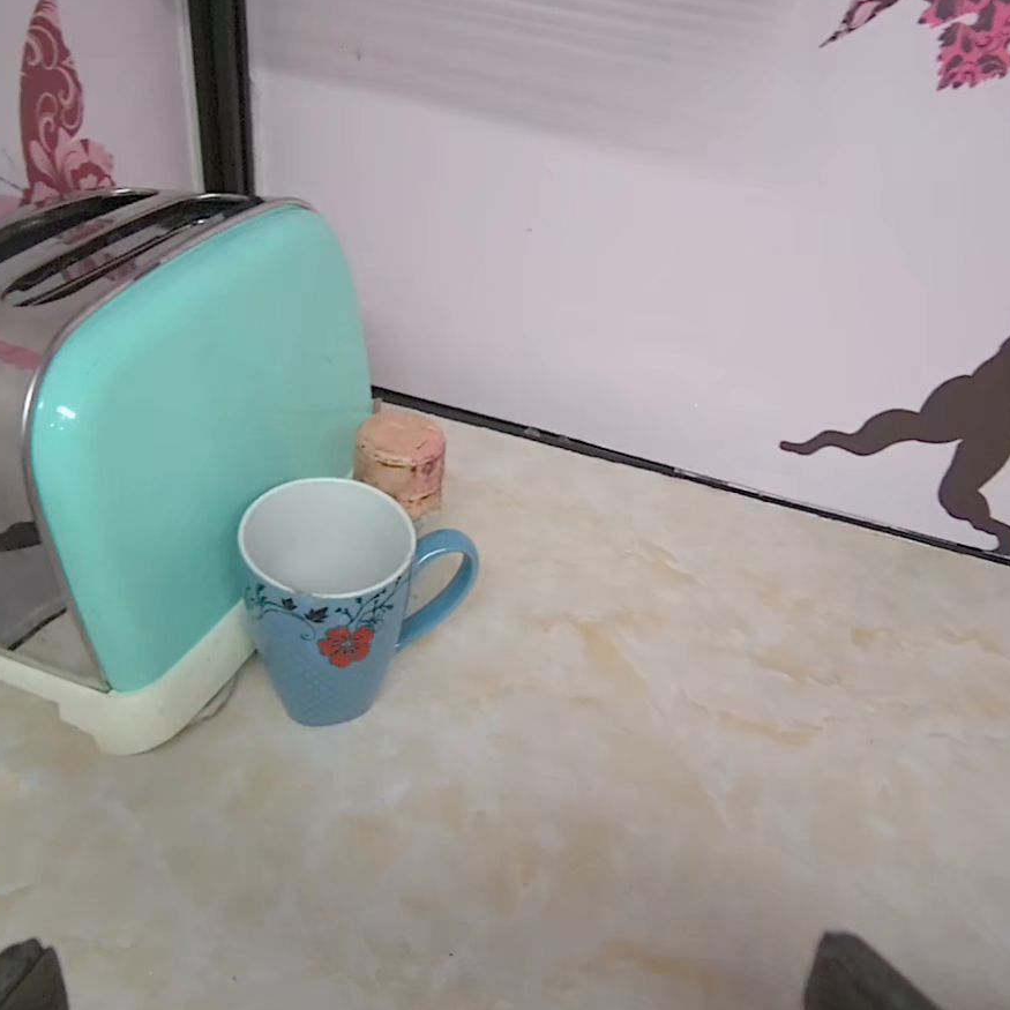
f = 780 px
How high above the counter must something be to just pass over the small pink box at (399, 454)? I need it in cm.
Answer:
11.6
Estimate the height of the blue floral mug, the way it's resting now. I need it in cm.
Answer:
10.5
